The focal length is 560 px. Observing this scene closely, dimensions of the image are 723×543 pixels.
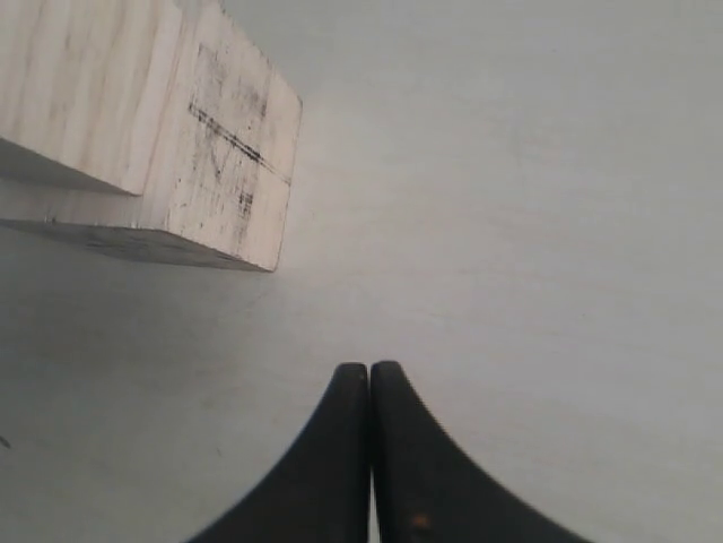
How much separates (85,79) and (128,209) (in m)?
0.04

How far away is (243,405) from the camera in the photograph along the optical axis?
0.23 meters

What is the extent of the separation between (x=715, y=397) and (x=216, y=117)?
0.19m

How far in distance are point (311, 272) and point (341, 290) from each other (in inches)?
0.63

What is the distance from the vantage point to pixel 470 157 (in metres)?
0.23

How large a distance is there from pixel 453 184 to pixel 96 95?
0.435ft

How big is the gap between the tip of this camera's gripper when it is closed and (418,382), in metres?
0.10

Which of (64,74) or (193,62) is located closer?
(64,74)

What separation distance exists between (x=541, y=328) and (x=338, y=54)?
0.487 ft

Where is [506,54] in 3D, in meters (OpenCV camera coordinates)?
(0.060, -0.080, 0.230)

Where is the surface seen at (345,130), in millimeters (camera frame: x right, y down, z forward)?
(-6, -52, 245)

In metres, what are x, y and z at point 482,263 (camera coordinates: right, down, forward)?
(0.047, 0.005, 0.215)

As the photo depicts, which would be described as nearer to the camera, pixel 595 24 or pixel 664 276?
pixel 664 276

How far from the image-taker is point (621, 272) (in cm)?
20.0

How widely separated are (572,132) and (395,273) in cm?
8.7

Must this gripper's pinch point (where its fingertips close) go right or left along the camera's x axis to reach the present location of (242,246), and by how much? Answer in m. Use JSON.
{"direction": "left", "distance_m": 0.046}

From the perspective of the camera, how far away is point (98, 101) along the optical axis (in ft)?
0.49

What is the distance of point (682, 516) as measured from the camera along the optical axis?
17.9 centimetres

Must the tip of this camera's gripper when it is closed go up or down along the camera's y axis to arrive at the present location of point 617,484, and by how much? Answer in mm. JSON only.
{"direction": "down", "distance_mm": 44}

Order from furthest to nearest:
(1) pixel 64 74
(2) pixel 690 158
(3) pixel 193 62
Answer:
(2) pixel 690 158 → (3) pixel 193 62 → (1) pixel 64 74

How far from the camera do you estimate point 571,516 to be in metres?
0.19

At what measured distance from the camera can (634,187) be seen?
20.4 cm

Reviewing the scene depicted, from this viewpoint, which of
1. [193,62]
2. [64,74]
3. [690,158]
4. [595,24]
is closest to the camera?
[64,74]

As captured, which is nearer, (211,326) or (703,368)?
(703,368)

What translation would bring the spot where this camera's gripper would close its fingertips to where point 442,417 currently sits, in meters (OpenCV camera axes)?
(0.029, 0.029, 0.087)

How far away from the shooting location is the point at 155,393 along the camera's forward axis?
24.5 cm

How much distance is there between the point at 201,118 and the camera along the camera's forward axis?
0.18 meters
